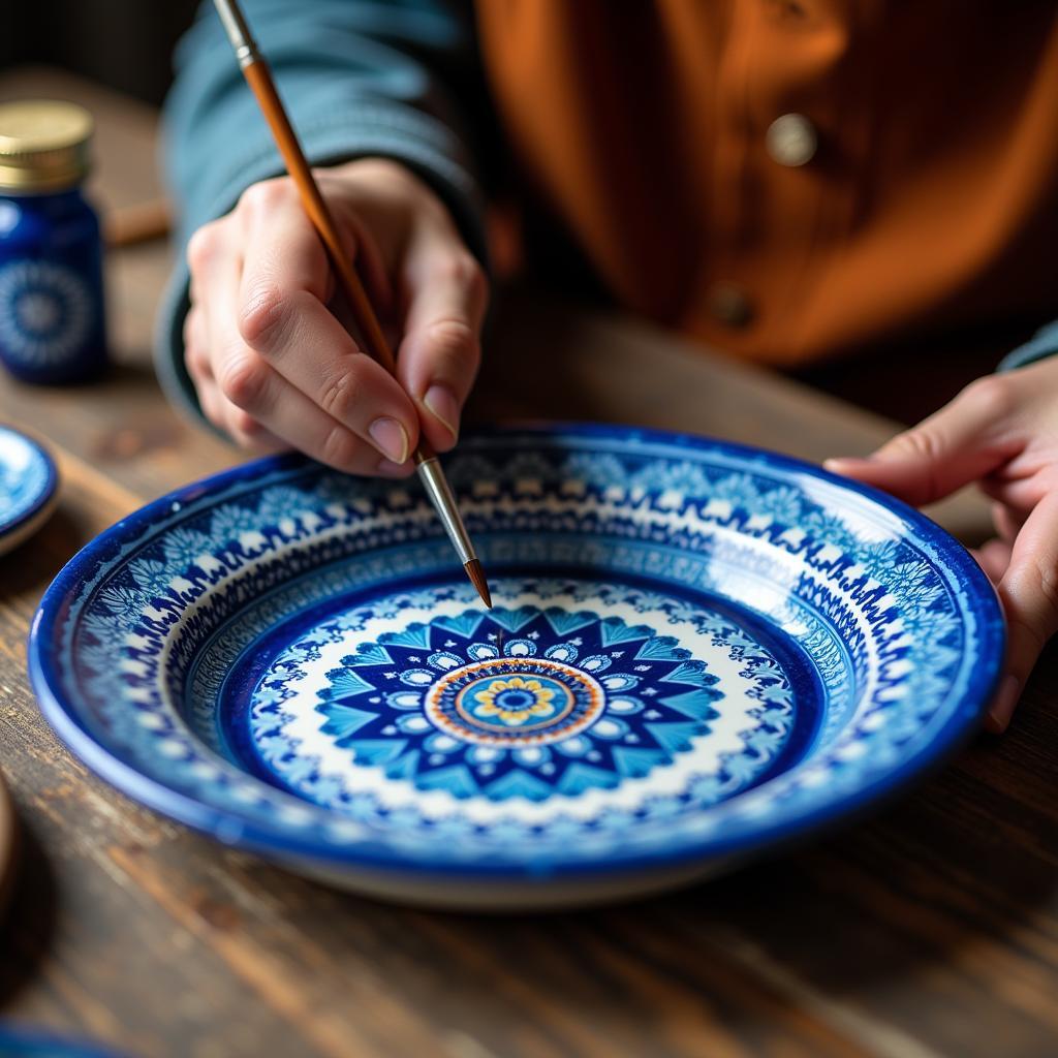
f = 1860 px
Depth-wise, of the blue and white plate at [540, 701] and the wooden brush handle, the nearer is the blue and white plate.
Depth-wise, of the spot at [810, 542] and the spot at [149, 860], the nearer is the spot at [149, 860].
By my estimate, the spot at [425, 571] is 55.2 centimeters from the camera.
